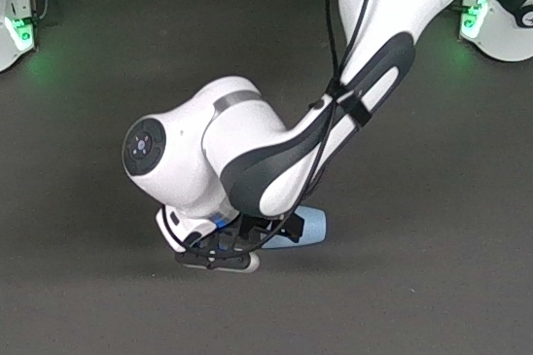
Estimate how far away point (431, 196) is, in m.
1.14
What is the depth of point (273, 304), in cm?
108.0
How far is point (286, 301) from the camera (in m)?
1.08
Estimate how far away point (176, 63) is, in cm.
124.7
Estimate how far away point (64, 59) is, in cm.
126.8
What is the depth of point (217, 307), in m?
1.08
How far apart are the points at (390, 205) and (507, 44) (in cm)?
39.1
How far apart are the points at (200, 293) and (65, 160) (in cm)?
36.9
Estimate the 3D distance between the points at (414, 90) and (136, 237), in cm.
59.8
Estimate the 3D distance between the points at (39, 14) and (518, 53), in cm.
94.9
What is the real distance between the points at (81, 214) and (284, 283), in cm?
38.9
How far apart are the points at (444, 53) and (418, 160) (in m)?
0.25
